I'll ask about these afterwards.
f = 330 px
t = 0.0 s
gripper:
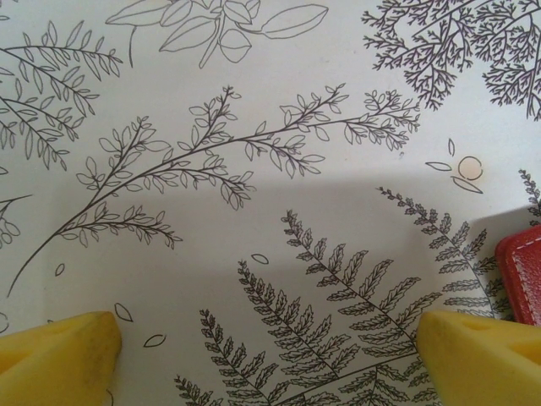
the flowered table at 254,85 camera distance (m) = 0.10
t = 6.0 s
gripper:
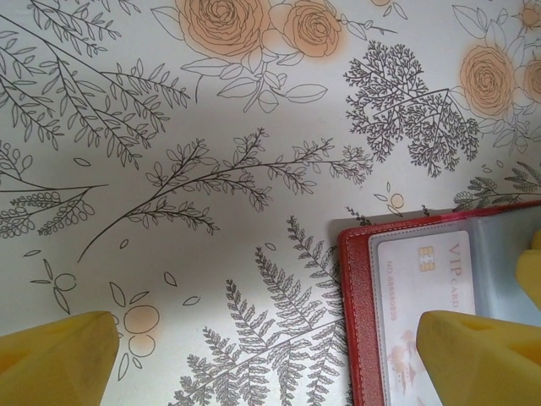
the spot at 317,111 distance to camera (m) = 0.15
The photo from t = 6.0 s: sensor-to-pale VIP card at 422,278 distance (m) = 0.16
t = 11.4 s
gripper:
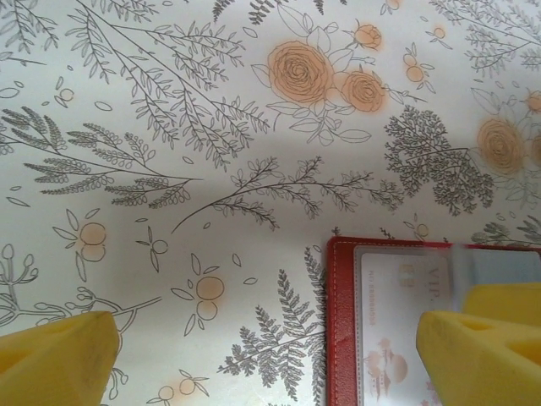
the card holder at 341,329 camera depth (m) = 0.16
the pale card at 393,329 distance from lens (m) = 0.18
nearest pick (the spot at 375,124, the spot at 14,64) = spot at 14,64
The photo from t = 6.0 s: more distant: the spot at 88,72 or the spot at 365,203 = spot at 365,203
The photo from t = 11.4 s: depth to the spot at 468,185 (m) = 0.21
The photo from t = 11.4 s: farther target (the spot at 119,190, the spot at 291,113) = spot at 291,113
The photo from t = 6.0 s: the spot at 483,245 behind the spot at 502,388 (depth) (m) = 0.10
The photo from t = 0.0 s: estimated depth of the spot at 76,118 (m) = 0.09
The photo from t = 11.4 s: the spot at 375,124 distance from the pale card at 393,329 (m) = 0.12
